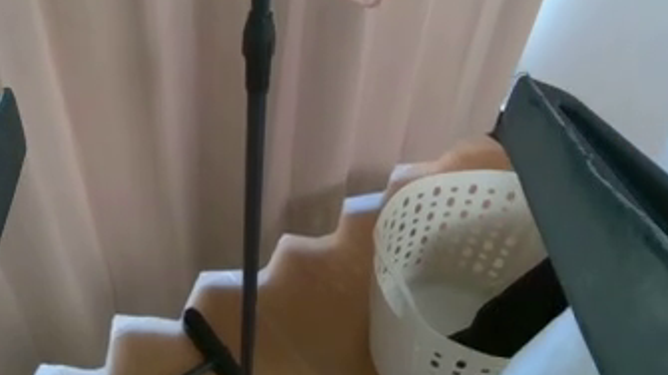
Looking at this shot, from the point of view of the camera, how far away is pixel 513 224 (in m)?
1.432

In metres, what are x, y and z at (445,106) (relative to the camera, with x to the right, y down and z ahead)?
(0.262, -0.197, 1.630)

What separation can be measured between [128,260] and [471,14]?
2.885 feet

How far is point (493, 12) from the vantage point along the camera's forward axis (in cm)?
149.0

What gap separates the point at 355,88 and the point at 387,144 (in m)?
0.323

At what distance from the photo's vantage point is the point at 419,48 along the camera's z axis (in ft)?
4.517

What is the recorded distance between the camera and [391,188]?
5.609 feet

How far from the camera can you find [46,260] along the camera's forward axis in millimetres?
985

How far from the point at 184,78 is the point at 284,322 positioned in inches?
26.43

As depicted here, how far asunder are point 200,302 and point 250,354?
0.987ft

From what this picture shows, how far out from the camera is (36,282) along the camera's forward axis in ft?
3.390

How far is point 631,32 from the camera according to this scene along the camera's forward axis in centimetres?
153.7

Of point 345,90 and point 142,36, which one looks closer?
point 142,36

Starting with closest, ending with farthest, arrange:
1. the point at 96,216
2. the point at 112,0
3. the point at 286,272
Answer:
the point at 112,0
the point at 96,216
the point at 286,272

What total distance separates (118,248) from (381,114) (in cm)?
63.8

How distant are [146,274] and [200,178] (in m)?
0.218

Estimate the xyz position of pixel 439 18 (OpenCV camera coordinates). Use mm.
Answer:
(211, -345, 1361)

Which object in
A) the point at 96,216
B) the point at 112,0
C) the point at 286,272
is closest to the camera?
the point at 112,0

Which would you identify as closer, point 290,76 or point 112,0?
point 112,0

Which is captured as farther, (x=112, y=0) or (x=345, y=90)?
(x=345, y=90)

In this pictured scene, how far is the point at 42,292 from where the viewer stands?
1055mm

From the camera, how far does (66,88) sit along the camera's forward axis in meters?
0.864

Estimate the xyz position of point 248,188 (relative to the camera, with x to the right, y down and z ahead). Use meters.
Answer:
(-0.117, 0.002, 0.872)
